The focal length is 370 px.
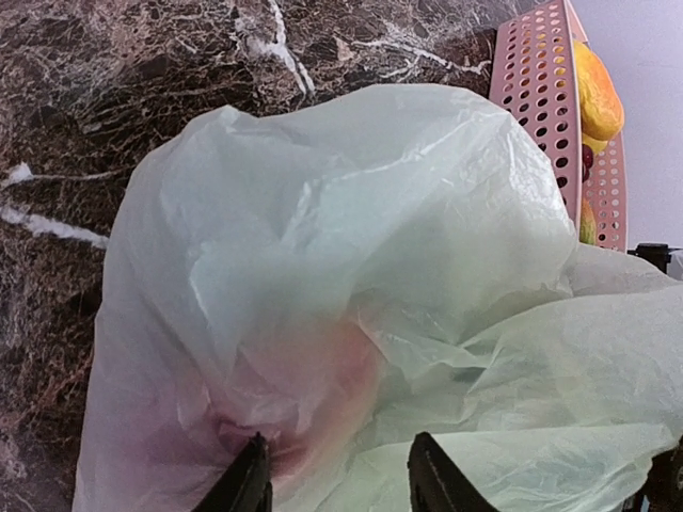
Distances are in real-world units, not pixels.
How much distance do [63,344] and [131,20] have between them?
124 mm

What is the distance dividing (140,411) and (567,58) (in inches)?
12.83

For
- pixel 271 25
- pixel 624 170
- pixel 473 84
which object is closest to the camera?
pixel 271 25

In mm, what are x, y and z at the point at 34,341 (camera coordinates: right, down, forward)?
(-99, 28, 92)

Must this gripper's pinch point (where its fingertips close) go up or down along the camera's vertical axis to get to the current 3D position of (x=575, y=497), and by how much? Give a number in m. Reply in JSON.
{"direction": "down", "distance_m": 0.045}

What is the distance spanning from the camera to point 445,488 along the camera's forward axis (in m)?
0.062

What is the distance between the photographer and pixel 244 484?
66 millimetres

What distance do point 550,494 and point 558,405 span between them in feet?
0.128

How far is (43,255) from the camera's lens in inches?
3.74

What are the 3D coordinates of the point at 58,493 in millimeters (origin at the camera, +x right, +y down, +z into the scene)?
(-102, 88, 89)

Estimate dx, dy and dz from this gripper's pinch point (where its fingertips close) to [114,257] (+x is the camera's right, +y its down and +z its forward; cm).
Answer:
(-7.0, -5.4, 0.7)

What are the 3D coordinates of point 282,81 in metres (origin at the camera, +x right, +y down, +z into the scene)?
(-0.023, -0.079, 0.152)

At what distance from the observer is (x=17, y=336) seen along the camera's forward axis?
8.8cm

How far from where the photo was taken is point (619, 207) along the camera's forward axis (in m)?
0.314

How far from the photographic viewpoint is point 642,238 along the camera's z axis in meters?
0.607

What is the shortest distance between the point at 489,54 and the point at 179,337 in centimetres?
33.5

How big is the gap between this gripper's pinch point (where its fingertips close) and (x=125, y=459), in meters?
0.073

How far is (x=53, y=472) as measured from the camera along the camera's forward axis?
3.53 inches

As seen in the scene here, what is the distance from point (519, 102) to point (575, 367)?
0.199 metres

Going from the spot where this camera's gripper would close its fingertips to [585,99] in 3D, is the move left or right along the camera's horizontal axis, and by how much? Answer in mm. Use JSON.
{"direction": "right", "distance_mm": 207}

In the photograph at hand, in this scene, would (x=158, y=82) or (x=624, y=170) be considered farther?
(x=624, y=170)

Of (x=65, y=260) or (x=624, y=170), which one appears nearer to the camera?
(x=65, y=260)

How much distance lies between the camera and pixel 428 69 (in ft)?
0.720

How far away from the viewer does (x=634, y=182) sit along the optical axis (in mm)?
576

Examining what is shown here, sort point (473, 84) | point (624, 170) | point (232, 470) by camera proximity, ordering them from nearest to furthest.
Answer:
point (232, 470) → point (473, 84) → point (624, 170)

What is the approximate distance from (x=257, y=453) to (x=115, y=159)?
4.14 inches

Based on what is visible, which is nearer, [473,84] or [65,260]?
[65,260]
